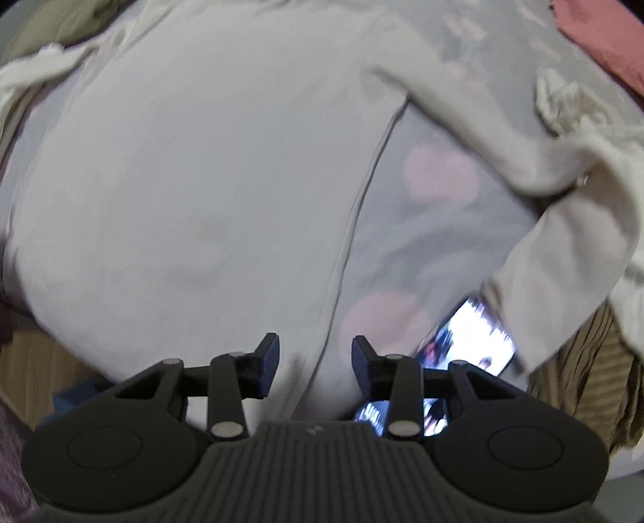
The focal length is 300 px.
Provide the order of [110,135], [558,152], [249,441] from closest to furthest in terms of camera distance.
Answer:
[249,441] → [558,152] → [110,135]

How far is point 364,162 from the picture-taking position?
239 mm

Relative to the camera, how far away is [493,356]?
20.6 cm

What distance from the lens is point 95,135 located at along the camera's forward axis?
0.256 m

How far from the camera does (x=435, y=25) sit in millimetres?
289

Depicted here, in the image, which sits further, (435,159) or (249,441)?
(435,159)

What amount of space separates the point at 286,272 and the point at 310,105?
0.159 metres

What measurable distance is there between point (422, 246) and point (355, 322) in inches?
3.17

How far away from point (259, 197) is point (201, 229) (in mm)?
55

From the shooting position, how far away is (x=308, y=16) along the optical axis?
287mm

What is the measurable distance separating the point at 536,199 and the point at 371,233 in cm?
18.0

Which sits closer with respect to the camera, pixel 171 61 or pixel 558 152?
pixel 558 152

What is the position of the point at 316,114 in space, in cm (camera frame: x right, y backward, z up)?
(-0.1, -24.9, 14.3)

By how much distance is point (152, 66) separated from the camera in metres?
0.269

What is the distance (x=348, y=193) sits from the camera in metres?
0.234

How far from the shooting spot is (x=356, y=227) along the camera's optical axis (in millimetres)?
232

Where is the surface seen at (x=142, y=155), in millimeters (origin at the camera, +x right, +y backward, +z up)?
(-174, -247, 115)

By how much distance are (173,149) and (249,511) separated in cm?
29.1

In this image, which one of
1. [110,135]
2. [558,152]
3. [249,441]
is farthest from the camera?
[110,135]

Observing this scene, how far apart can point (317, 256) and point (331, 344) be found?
0.223 feet

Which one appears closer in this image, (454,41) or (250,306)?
(250,306)

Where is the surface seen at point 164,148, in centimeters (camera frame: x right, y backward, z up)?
(-14.8, -24.7, 11.9)

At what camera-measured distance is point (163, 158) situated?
9.67 inches
